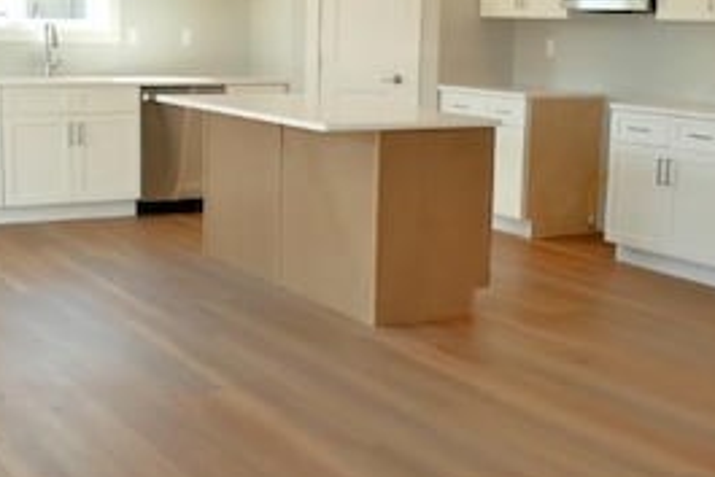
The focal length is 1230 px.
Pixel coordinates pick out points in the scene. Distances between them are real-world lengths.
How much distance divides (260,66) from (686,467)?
18.9 ft

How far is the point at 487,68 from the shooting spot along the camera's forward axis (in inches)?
334

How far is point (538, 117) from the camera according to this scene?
7.52 meters

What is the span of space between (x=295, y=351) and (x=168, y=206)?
3.68 meters

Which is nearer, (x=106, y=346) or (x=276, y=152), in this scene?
(x=106, y=346)

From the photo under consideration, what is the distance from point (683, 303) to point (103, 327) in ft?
9.35

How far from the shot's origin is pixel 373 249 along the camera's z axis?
545 centimetres

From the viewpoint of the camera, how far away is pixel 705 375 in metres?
4.88

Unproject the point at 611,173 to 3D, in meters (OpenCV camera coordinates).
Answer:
(1.47, -0.38, 7.14)

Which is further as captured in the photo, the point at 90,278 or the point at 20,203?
the point at 20,203

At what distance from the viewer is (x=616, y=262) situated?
712 centimetres

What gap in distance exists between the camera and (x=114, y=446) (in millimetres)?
3941

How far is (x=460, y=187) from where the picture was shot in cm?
557

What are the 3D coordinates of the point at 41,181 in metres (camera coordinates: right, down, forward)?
(-2.02, -0.36, 7.86)

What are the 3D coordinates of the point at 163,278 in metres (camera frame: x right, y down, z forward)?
(-1.01, 0.21, 6.39)

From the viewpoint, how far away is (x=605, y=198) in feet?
24.5

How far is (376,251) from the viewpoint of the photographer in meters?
5.44

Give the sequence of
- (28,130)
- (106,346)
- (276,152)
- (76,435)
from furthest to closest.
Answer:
1. (28,130)
2. (276,152)
3. (106,346)
4. (76,435)

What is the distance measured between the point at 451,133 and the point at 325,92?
3.14 metres

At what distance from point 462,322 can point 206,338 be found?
1200 millimetres

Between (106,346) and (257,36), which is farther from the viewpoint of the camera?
(257,36)

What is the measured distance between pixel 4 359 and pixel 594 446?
2.34 m

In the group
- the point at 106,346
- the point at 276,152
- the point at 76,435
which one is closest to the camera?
the point at 76,435
